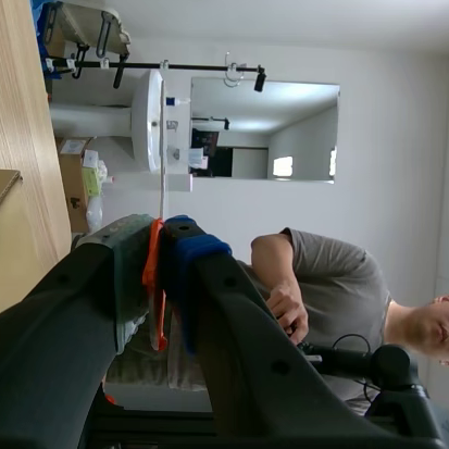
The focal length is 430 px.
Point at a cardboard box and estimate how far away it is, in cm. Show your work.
Pixel: (70, 148)
Opposite edges: (73, 138), (73, 232)
Apparent size = 232 - 138 = 94 px
True size ≈ 49.8 cm
Distance = focal length × true size / apparent size = 430 × 49.8 / 94 = 227.8 cm
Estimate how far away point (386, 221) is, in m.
2.54
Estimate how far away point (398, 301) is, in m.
2.60
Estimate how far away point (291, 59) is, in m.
2.44
